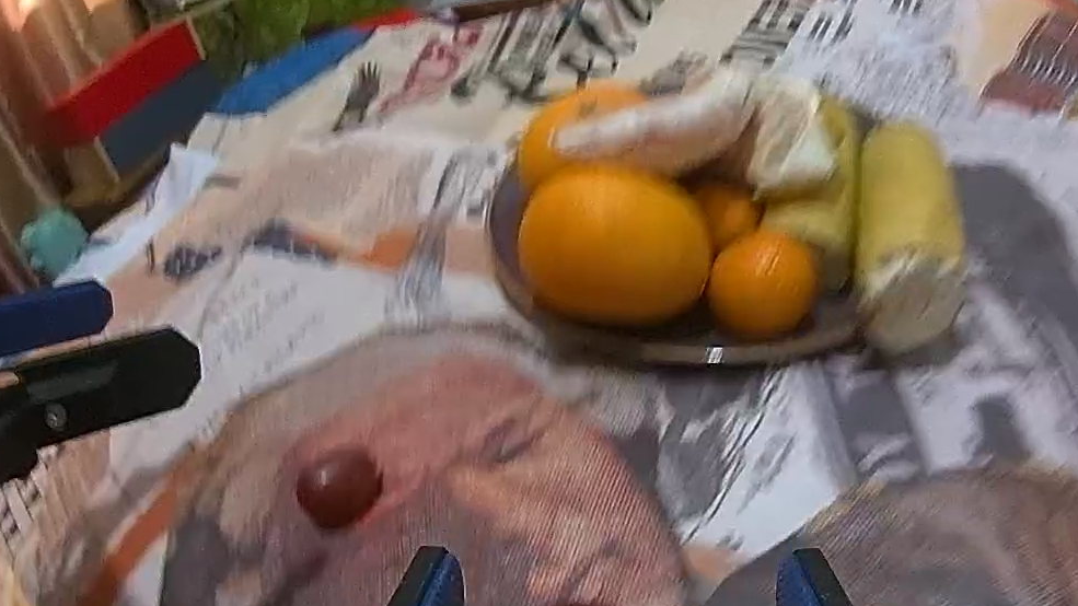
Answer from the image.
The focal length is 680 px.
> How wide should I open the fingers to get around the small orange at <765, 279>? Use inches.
1.3 inches
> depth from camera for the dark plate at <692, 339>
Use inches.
8.7 inches
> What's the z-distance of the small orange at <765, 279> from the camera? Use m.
0.207 meters
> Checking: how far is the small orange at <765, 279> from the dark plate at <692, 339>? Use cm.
3.2 centimeters
